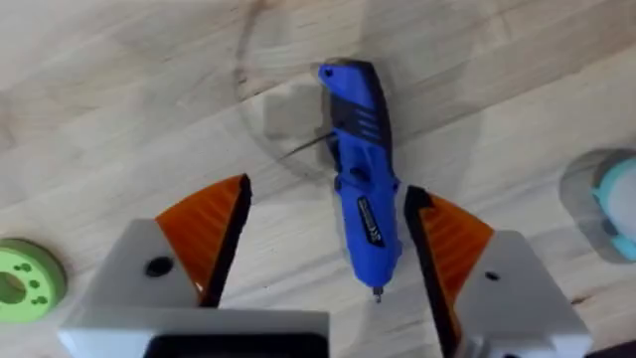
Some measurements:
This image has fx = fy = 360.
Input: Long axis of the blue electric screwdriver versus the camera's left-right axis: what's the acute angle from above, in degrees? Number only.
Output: 79
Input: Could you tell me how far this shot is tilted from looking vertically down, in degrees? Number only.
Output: 20
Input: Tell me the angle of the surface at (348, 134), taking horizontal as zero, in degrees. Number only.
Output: 17
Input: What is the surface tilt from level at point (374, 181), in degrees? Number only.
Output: 11
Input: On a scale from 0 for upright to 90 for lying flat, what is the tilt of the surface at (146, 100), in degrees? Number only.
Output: 90
